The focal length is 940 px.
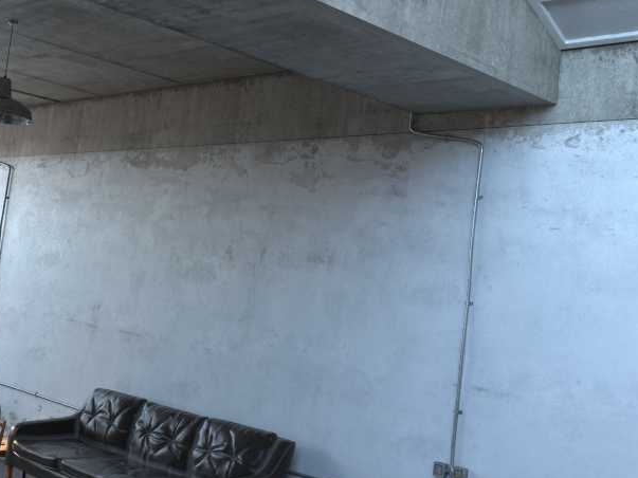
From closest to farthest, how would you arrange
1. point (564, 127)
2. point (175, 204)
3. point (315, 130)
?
1. point (564, 127)
2. point (315, 130)
3. point (175, 204)

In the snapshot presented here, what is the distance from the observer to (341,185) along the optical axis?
708 cm

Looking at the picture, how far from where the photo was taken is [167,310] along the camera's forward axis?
8.35 meters

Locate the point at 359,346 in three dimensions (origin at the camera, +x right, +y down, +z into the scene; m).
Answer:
(0.29, 0.77, 6.76)

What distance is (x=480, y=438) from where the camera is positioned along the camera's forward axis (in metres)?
5.99

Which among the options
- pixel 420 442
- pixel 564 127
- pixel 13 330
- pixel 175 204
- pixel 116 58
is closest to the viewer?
pixel 564 127

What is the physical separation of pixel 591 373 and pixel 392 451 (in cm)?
157

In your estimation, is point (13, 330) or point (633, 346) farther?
point (13, 330)

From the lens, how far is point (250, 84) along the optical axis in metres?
7.96

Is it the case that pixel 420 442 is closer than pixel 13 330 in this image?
Yes

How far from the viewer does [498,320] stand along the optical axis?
19.7ft

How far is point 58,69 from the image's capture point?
28.1ft

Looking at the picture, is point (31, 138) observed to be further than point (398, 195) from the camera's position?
Yes

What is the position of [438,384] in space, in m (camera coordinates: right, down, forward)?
(0.79, 0.96, 6.25)

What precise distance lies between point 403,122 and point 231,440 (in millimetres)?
2672

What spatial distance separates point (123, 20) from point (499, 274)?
3215 mm

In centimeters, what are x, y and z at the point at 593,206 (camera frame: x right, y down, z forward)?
(163, -19, 564)

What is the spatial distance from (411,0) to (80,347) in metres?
5.71

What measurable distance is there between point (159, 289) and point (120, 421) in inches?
48.4

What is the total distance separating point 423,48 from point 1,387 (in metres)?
7.12

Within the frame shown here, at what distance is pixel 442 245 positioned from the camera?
637 cm

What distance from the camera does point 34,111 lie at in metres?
10.5

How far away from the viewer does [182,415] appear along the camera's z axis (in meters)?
7.56
